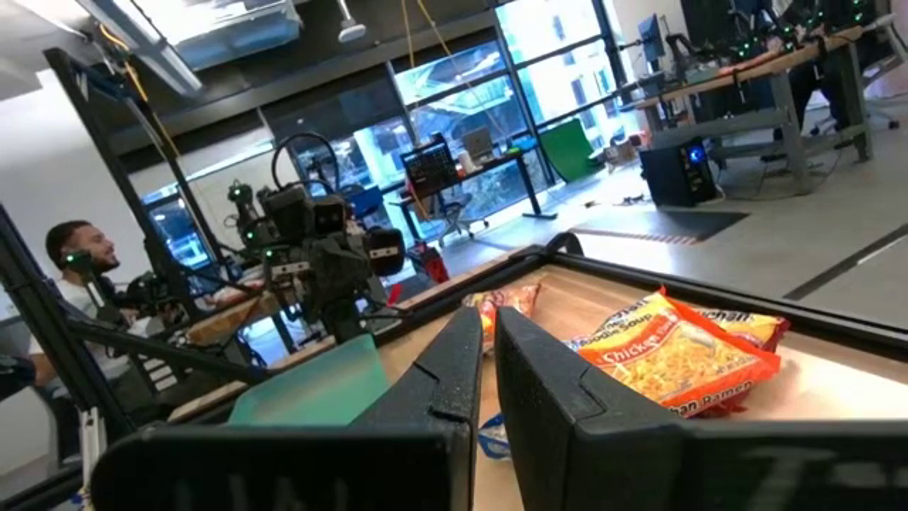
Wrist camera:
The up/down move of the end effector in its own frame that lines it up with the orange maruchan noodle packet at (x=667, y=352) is 5.5in down.
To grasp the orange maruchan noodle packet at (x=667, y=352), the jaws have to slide right.
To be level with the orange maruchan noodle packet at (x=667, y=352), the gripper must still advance 8.4in.
